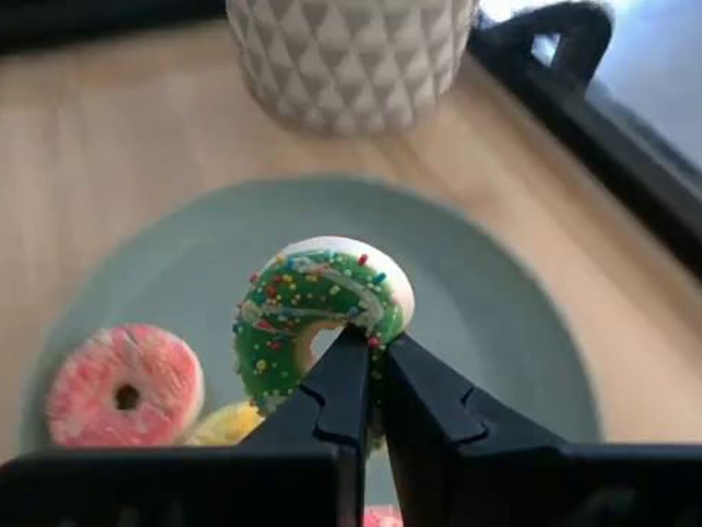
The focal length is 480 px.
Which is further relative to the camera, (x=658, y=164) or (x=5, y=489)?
(x=658, y=164)

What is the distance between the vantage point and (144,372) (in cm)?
14.9

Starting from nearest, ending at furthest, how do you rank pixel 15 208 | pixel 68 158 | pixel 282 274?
pixel 282 274 → pixel 15 208 → pixel 68 158

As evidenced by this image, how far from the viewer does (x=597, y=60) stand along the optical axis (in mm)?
301

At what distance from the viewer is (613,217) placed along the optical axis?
233mm

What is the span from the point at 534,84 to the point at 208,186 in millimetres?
187

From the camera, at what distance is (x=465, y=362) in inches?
7.03

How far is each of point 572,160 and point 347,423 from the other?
236 mm

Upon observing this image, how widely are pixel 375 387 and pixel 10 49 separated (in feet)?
1.031

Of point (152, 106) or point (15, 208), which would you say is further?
point (152, 106)

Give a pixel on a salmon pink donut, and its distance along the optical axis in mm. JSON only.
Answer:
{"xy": [126, 384], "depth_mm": 147}

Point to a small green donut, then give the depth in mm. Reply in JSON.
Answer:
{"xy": [322, 322], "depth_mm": 103}

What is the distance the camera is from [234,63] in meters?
0.281

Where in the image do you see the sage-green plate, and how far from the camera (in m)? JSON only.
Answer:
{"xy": [497, 306], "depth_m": 0.187}

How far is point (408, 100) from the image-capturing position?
241 millimetres

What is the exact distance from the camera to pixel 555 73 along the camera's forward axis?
273mm

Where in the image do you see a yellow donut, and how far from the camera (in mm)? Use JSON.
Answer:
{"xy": [218, 426], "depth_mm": 140}

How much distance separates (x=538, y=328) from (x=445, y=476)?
0.129 metres

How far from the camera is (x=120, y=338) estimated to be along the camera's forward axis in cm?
15.2

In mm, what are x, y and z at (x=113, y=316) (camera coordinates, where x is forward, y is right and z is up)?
(173, -89, -20)

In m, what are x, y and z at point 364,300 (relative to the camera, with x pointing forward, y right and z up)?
(0.098, 0.003, -0.008)
